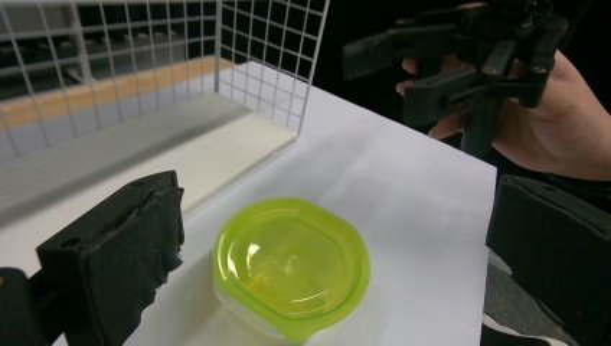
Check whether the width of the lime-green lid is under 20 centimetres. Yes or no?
Yes.
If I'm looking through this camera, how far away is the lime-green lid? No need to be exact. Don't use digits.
Twenty-two centimetres.
